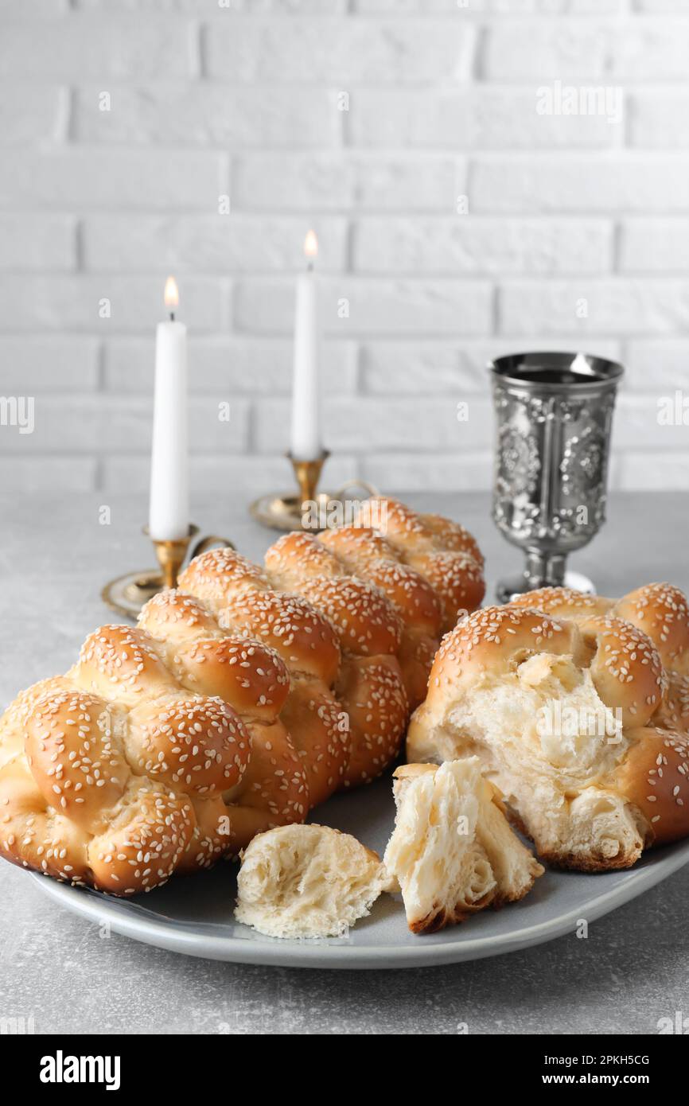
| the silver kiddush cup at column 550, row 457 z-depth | 110.4 cm |
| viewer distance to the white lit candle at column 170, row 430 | 112.3 cm |
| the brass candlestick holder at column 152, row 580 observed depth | 116.4 cm |
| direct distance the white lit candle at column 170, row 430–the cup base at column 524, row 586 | 22.3 cm |
